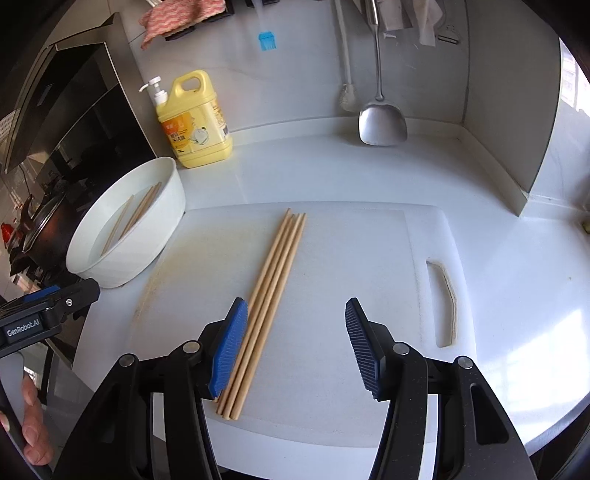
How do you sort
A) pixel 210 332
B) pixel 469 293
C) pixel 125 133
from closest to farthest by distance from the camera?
pixel 210 332
pixel 469 293
pixel 125 133

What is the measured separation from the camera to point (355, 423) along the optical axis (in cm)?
14.0

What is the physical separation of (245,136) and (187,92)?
0.599 ft

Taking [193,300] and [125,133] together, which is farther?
[125,133]

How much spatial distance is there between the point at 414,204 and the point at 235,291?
0.817 ft

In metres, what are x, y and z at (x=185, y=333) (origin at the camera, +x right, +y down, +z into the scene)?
(-0.121, 0.089, 0.214)

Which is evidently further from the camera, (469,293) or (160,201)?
(160,201)

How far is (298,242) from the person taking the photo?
10.09 inches

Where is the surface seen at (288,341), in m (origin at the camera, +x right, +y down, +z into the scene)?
(-0.007, 0.081, 0.194)

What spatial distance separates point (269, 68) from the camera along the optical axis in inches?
13.93

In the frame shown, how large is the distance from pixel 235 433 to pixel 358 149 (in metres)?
0.464

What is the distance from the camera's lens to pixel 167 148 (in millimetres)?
494

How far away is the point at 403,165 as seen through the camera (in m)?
0.342

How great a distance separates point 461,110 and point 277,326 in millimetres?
579

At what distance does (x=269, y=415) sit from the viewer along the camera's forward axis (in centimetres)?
15.5

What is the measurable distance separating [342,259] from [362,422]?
0.162 metres

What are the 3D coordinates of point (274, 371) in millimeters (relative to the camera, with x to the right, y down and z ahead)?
(-19, 105, 179)

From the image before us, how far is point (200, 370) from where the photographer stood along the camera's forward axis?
0.069m

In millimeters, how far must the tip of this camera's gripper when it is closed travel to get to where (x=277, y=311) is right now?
89

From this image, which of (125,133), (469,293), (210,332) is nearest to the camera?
(210,332)

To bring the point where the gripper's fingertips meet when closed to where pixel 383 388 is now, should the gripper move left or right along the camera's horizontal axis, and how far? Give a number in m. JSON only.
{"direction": "right", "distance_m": 0.028}

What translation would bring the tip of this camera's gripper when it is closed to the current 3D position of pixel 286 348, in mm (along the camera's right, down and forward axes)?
(-10, 50, 61)

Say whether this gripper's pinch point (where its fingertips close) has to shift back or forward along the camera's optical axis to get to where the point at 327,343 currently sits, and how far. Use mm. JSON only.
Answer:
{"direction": "forward", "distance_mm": 58}

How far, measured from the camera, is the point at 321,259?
0.793 ft

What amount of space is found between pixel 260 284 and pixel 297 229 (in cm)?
8.0

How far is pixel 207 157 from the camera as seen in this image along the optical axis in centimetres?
45.0

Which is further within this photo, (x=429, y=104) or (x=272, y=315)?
(x=429, y=104)
